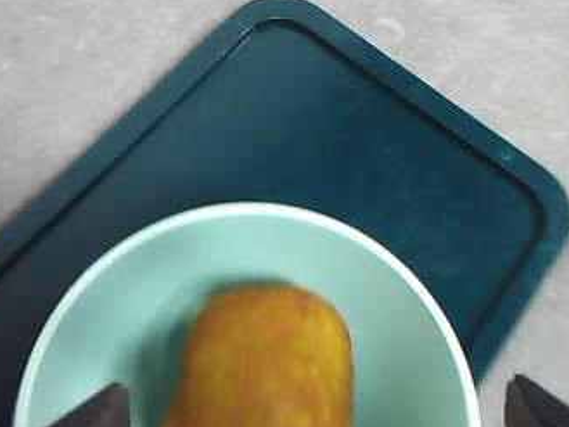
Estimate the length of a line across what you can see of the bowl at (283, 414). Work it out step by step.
Real size ≈ 12.3 cm
Endpoints: (14, 414), (478, 414)
Size in pixels = 478 - 14 = 464 px
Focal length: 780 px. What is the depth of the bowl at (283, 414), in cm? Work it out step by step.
Depth = focal length × real size / size in pixels = 780 × 12.3 / 464 = 20.7 cm
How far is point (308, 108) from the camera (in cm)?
31.9
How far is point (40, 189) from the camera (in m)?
0.286
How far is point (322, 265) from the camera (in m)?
0.248
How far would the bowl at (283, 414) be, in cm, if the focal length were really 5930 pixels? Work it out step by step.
Depth = focal length × real size / size in pixels = 5930 × 12.3 / 464 = 157.2 cm
